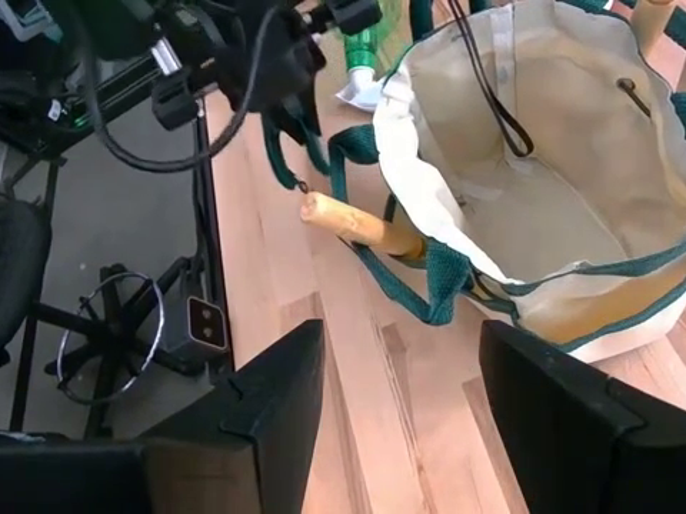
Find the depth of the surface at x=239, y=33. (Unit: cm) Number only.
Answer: 28.4
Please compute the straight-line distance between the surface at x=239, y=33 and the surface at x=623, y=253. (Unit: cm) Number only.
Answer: 29.0
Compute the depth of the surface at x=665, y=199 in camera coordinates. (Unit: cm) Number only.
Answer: 24.2
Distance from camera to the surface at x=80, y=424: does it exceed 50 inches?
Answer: yes
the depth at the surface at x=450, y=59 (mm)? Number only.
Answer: 281
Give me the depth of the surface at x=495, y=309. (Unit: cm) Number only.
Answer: 23.8
